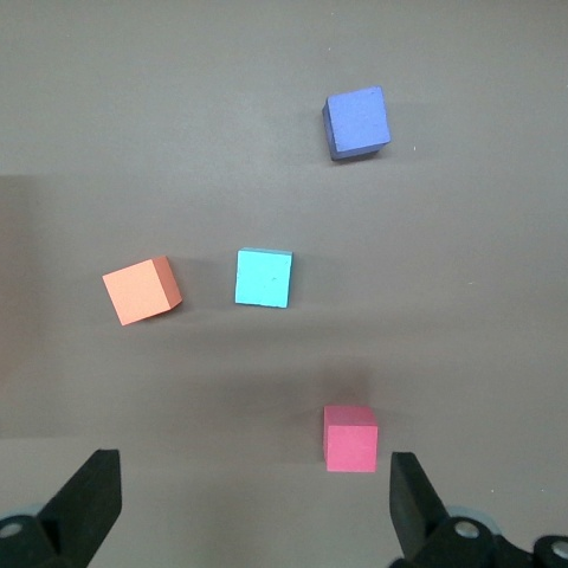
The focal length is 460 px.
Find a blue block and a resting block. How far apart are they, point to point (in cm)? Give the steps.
Blue block: at (355, 115), depth ≈ 48.0 cm
Resting block: at (142, 289), depth ≈ 50.7 cm
Difference in the image plane ≈ 29.5 cm
Depth difference = 50.7 - 48.0 = 2.7 cm
Straight-line distance = √(difference in the image plane² + depth difference²) = √(29.5² + 2.7²) = 29.6 cm
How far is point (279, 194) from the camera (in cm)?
55.2
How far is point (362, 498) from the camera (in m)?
0.614
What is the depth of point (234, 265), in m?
0.565
